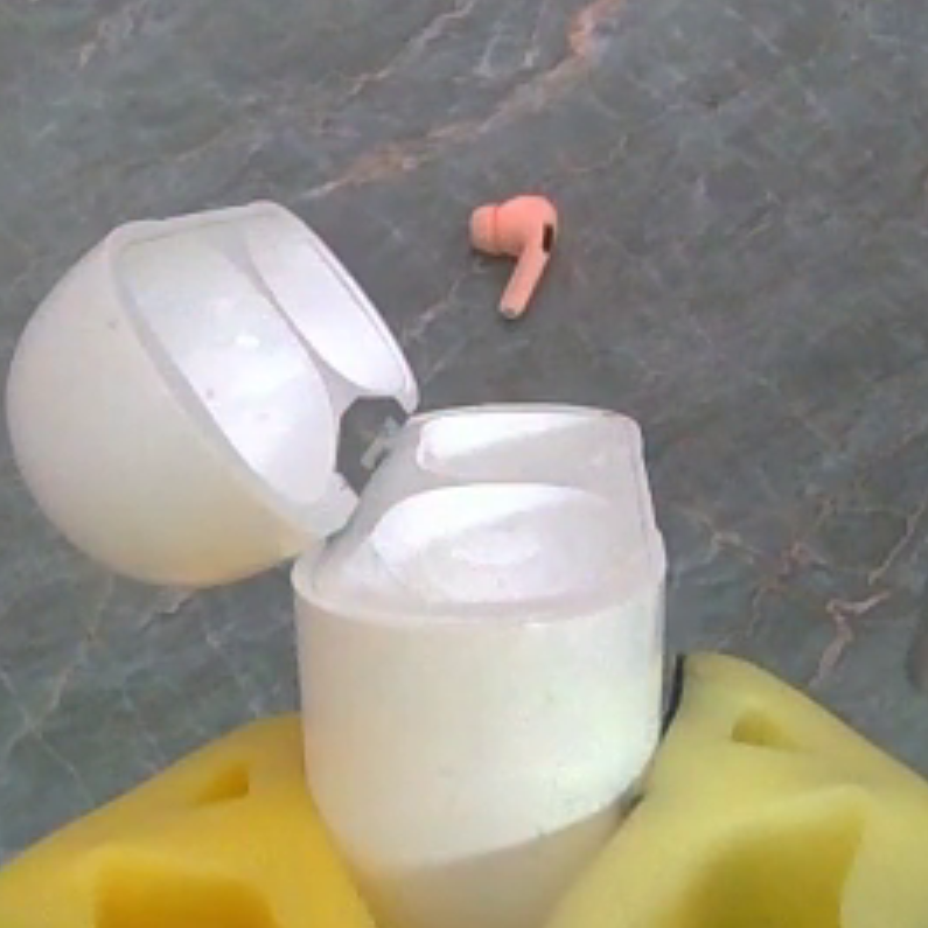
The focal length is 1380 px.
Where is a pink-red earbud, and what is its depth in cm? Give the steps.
Pixel: (523, 225)
Edges: (513, 201), (513, 316)
Size in pixels = 316 − 201 = 115 px
Real size ≈ 2.9 cm
Distance = focal length × real size / size in pixels = 1380 × 2.9 / 115 = 34.8 cm
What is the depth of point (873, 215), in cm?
36.5
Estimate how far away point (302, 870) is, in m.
0.07
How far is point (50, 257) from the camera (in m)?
0.35
